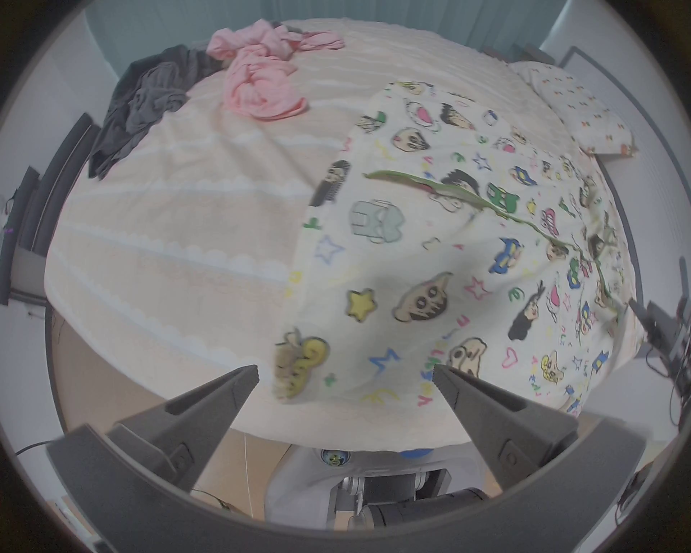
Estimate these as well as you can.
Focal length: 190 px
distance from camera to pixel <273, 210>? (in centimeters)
15.3 centimeters.
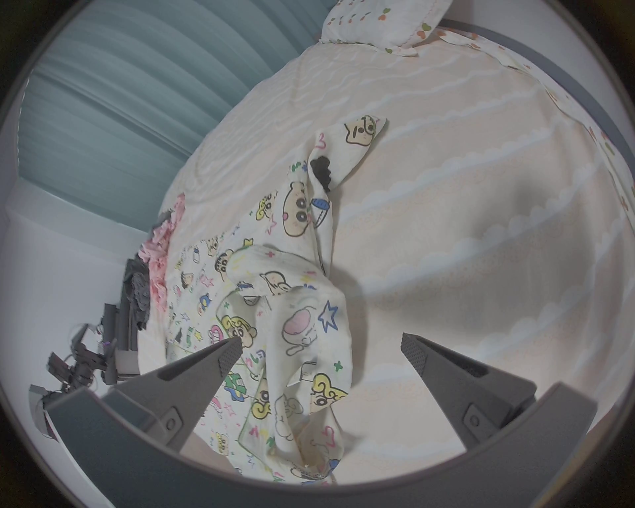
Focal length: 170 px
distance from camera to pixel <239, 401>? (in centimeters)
17.7 centimeters.
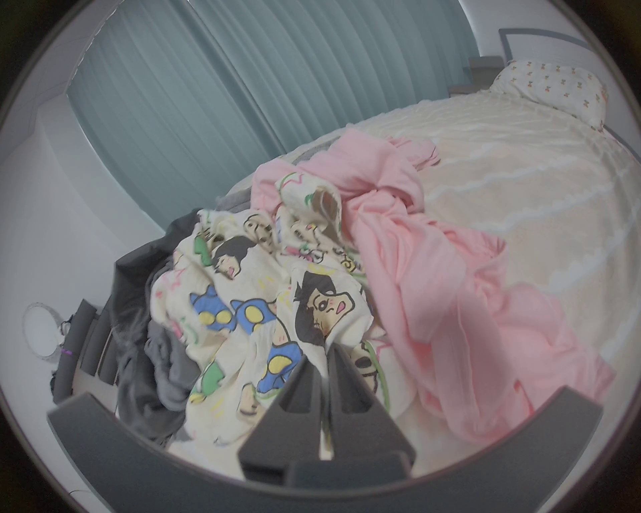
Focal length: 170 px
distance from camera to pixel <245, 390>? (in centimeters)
10.3 centimeters.
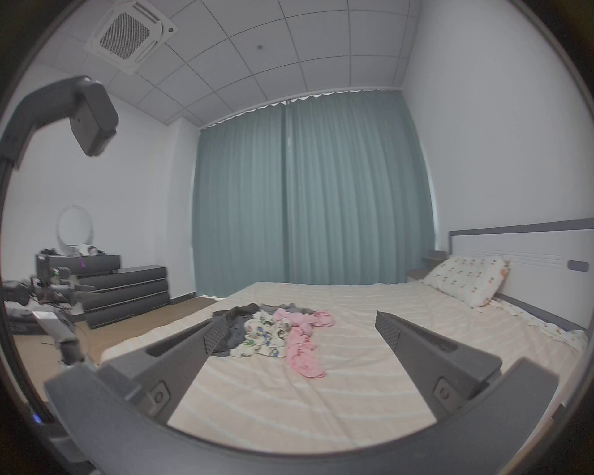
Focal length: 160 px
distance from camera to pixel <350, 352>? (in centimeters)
50.1 centimeters.
